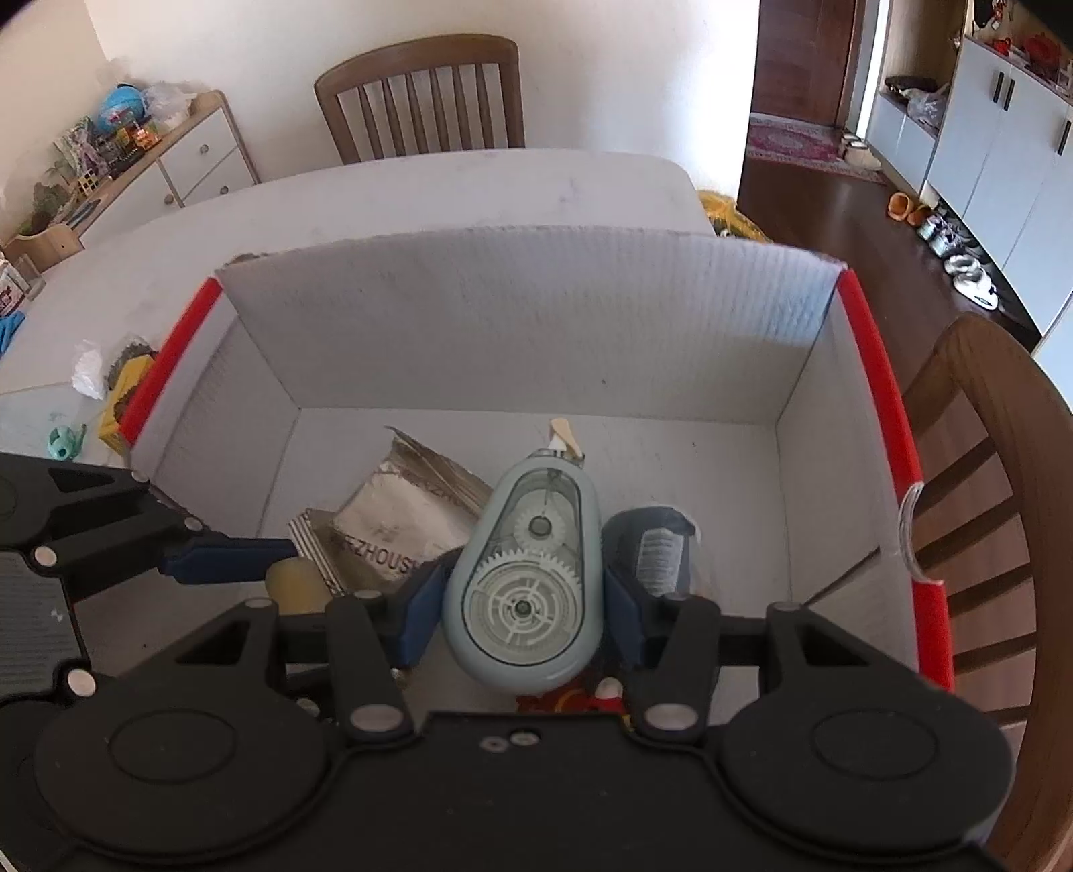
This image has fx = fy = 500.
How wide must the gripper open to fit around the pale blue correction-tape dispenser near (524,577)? Just about 4.0 cm.
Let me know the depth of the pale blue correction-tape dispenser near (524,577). Its depth is about 13.2 cm.
